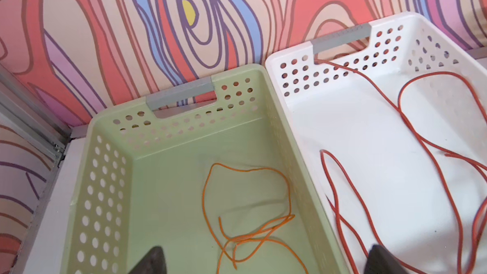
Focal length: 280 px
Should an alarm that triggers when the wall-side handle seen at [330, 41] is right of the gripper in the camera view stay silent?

No

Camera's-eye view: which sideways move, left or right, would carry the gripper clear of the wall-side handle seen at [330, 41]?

Left

